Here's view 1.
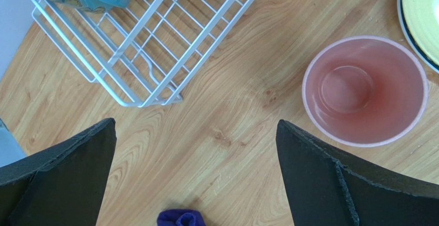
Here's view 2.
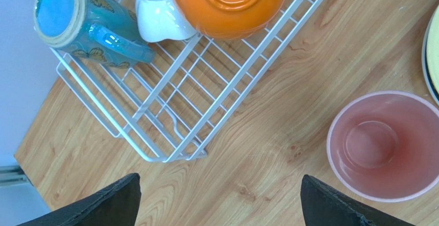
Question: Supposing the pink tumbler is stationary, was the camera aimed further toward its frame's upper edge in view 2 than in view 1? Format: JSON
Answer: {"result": "yes"}

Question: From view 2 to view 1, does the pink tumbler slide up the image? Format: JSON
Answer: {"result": "yes"}

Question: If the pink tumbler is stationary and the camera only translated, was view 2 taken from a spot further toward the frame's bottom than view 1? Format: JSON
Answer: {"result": "no"}

